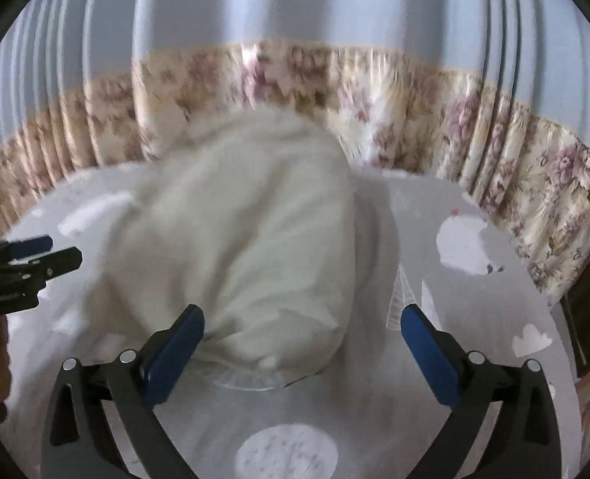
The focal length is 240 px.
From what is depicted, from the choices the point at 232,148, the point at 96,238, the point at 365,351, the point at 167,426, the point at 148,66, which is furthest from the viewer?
the point at 148,66

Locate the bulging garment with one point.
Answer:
(245, 244)

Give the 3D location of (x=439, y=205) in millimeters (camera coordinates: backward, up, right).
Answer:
(-331, 55, 231)

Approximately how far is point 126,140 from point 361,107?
61.4cm

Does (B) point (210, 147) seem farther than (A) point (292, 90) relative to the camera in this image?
No

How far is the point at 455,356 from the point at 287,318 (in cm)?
7.6

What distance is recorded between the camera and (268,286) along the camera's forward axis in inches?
4.97

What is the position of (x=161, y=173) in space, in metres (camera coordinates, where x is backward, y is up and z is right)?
(-0.197, 0.062, -0.127)

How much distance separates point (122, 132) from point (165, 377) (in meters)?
0.690

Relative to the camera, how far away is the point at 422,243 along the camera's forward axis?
10.05 inches

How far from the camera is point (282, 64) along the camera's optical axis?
38.4cm

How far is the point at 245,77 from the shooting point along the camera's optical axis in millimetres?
403

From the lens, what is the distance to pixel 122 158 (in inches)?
20.64

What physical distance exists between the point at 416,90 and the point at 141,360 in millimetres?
635

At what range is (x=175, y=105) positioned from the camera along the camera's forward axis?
1.395ft

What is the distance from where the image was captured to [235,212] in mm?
157

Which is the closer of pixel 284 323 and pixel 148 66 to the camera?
pixel 284 323

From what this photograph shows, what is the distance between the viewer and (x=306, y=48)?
0.384m
